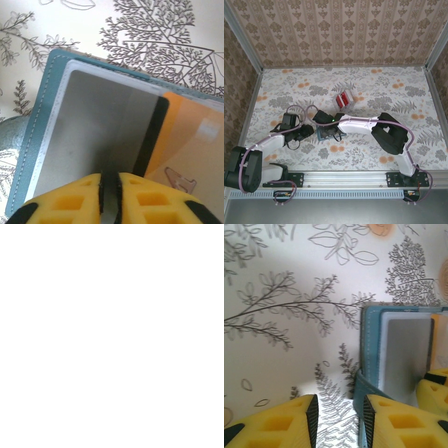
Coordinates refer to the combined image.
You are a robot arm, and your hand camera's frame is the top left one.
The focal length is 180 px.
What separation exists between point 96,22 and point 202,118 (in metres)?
0.077

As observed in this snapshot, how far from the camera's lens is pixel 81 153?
0.099 m

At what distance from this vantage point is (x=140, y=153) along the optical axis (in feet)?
0.310

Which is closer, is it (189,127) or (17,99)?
(189,127)

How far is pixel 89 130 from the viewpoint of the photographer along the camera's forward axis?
0.322 feet

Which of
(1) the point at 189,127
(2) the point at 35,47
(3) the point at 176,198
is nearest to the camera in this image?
(3) the point at 176,198

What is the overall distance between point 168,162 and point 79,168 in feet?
0.155

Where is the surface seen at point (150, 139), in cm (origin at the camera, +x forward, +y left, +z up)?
(9.3, -1.9, -1.4)

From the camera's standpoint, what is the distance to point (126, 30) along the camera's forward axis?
0.103m

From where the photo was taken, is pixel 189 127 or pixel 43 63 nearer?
pixel 189 127

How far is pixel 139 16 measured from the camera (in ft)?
0.336

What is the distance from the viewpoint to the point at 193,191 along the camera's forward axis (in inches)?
3.53

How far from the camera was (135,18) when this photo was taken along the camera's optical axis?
0.103 metres

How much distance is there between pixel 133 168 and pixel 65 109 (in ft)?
0.157

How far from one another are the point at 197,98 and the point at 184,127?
0.014m

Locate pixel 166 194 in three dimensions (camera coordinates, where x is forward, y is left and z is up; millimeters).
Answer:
(68, -20, -31)

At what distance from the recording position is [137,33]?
103 mm
